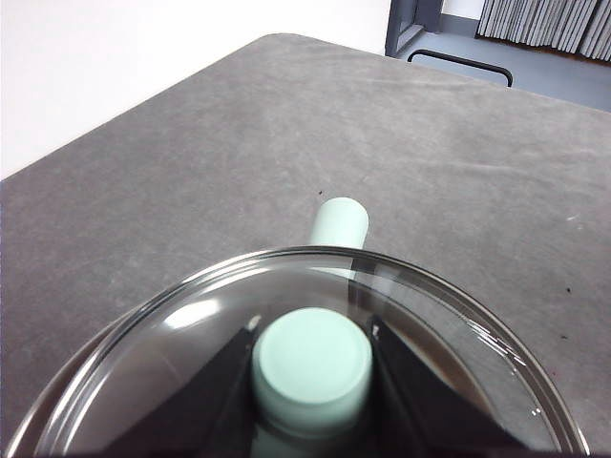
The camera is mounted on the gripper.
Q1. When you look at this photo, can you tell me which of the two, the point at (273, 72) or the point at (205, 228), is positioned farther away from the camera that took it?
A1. The point at (273, 72).

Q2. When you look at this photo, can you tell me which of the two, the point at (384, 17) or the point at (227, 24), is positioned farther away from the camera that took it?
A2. The point at (384, 17).

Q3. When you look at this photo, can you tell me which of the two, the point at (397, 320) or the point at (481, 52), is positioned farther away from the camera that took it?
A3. The point at (481, 52).

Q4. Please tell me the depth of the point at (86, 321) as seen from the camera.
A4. 33.2 cm.

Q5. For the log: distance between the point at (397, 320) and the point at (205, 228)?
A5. 28.3 cm.

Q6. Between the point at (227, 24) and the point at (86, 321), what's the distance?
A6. 51.4 cm.

